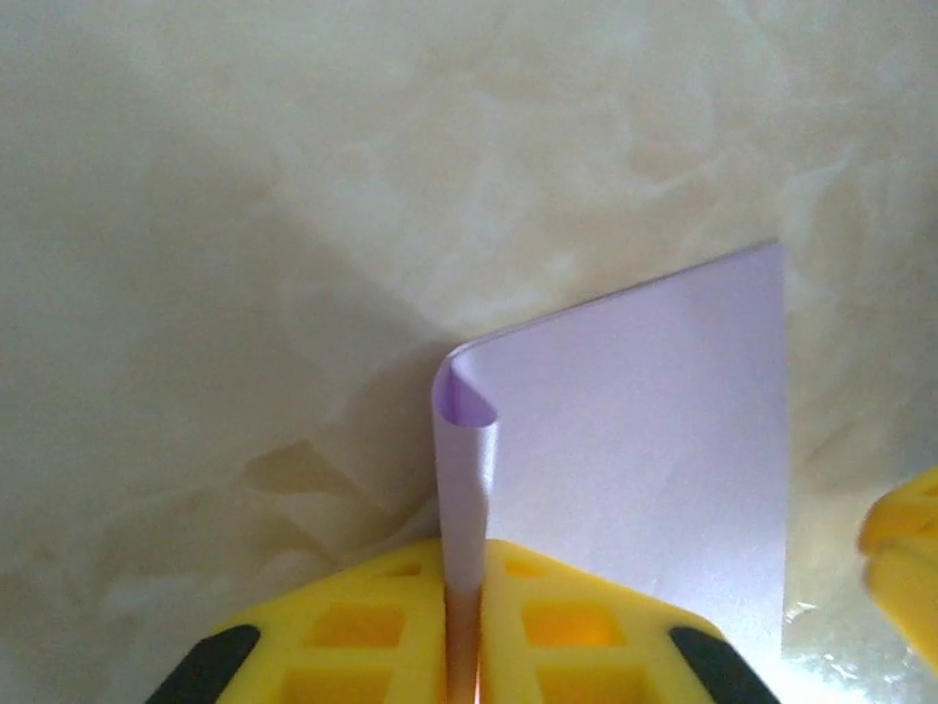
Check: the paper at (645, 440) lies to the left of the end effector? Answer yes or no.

No

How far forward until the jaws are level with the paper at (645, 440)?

Approx. 22 millimeters

